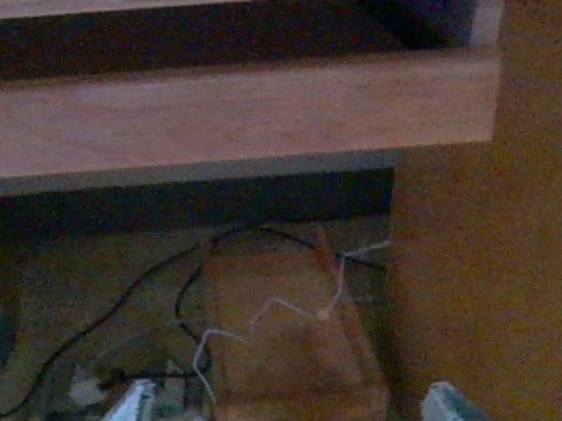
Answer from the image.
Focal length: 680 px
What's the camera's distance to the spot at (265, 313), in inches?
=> 49in.
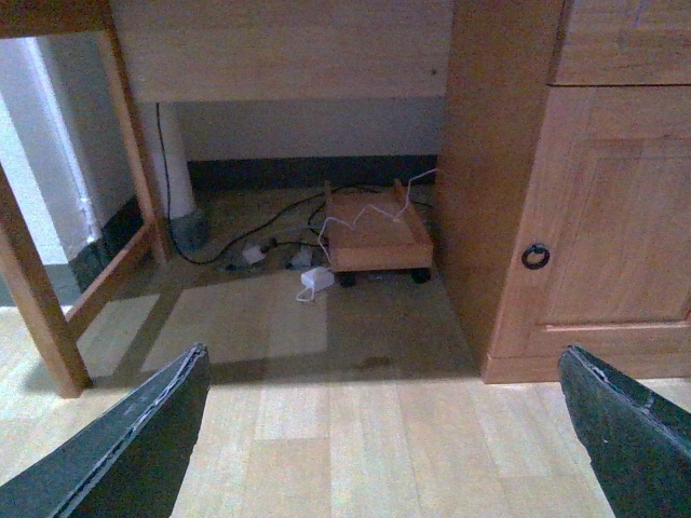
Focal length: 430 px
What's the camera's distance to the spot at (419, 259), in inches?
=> 42in.
